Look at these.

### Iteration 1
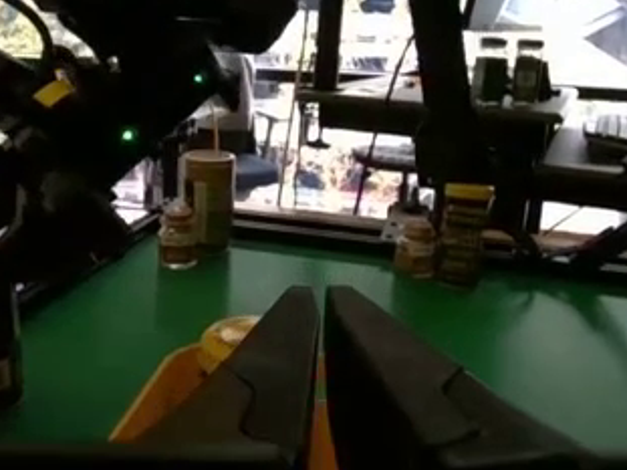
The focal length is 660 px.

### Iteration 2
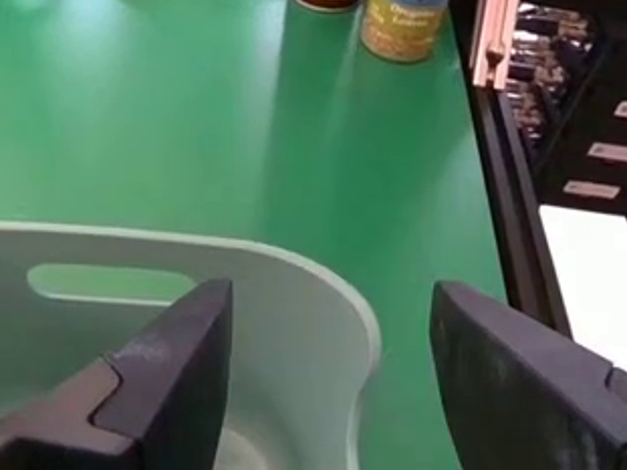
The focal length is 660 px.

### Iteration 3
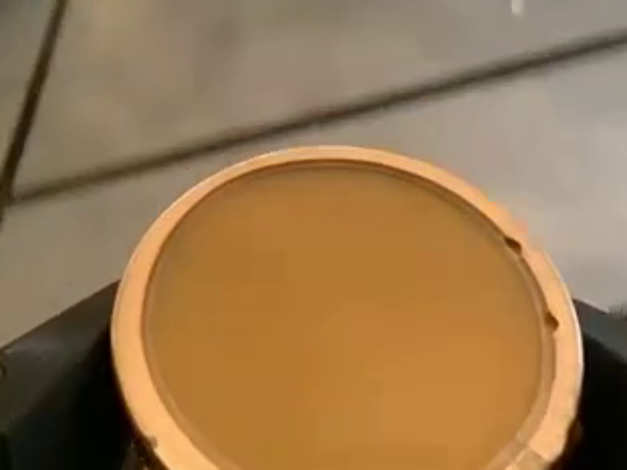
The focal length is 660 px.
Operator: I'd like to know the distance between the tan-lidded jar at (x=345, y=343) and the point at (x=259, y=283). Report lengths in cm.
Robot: 1.4 cm
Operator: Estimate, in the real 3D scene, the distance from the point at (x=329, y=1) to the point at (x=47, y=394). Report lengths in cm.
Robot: 223.1 cm
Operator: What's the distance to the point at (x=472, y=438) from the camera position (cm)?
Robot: 8.1 cm
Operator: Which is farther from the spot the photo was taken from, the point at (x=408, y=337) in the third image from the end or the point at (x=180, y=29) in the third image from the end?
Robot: the point at (x=180, y=29) in the third image from the end
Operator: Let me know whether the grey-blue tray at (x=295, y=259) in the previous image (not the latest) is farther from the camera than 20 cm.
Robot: no
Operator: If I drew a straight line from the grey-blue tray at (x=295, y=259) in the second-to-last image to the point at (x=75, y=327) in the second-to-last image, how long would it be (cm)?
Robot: 7.1 cm
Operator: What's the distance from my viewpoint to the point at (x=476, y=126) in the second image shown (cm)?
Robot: 36.9 cm
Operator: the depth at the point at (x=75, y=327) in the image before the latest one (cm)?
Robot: 18.9 cm
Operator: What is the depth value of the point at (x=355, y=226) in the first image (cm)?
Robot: 83.7 cm
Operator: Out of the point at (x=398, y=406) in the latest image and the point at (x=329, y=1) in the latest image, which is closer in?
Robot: the point at (x=398, y=406) in the latest image
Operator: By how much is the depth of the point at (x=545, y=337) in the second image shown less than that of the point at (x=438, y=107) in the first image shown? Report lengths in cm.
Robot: 60.9 cm
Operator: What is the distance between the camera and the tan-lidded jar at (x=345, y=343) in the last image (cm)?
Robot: 8.7 cm
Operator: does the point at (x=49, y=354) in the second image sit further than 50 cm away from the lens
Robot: no
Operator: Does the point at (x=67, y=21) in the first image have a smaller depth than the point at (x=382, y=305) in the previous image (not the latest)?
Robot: no
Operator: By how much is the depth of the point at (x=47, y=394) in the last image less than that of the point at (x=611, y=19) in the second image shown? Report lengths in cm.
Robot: 38.7 cm
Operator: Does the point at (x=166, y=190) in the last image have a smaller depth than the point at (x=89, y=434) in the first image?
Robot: no
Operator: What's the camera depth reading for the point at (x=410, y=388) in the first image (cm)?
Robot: 7.1 cm
